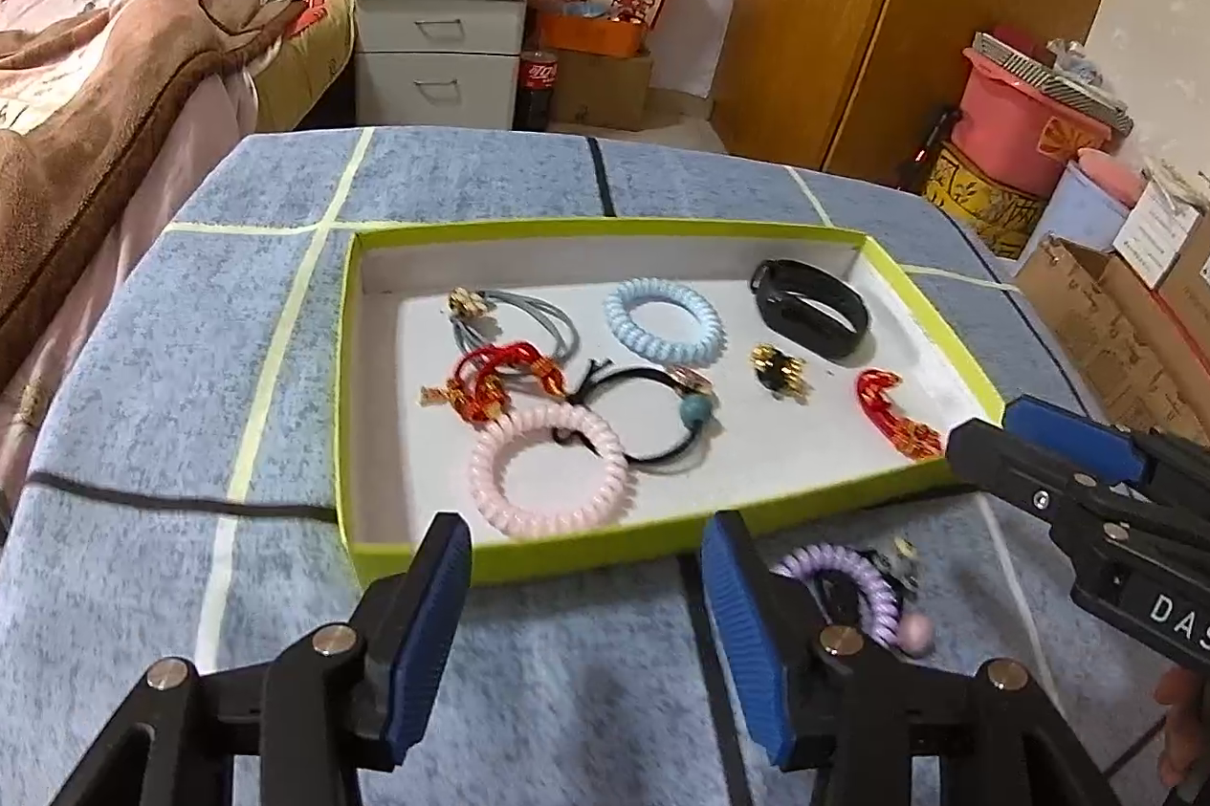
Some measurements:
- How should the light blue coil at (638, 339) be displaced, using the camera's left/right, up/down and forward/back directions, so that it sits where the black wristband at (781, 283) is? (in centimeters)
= right 8.1, up 3.3, forward 4.5
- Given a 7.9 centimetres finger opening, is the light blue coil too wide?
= No
